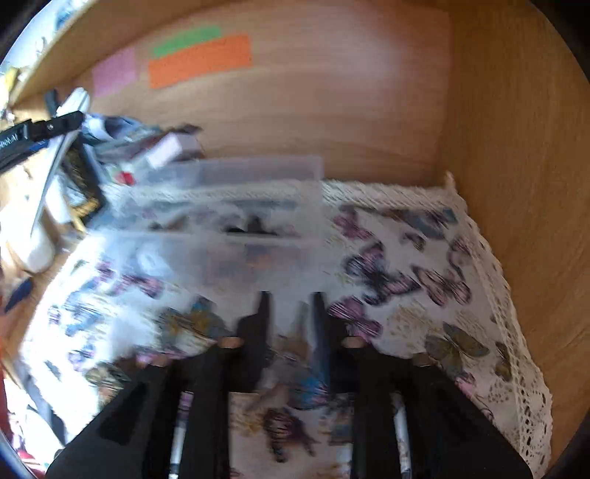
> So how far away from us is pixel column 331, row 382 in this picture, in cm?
The camera is 7.0 centimeters from pixel column 331, row 382.
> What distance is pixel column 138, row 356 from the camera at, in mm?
Roughly 157 millimeters from the viewpoint.
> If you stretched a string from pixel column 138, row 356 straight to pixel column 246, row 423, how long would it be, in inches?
Best guess: 4.6 inches.
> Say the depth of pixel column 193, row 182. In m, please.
Close to 0.323 meters.
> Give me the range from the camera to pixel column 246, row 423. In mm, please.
Depth: 123 millimeters.
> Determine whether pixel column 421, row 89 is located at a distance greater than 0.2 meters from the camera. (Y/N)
Y
